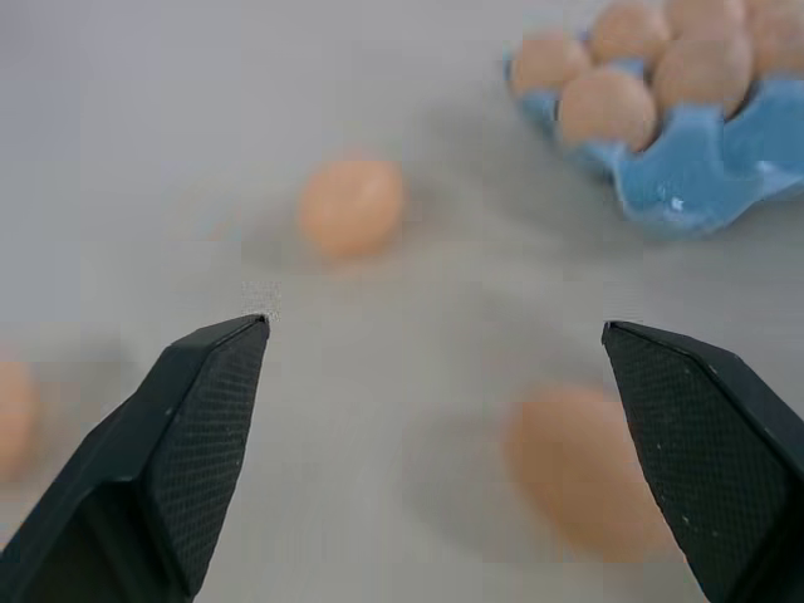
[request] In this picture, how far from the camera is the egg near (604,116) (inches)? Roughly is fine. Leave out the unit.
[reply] 8
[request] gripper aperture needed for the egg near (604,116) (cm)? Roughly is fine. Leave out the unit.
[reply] 4
